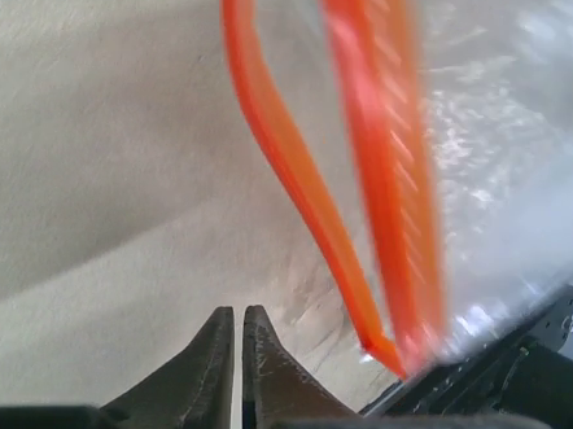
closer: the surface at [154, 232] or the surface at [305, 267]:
The surface at [154, 232]
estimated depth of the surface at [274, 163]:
19.7 centimetres
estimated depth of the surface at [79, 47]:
14.0 centimetres
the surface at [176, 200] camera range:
17.6 centimetres
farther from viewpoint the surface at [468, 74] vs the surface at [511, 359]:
The surface at [511, 359]
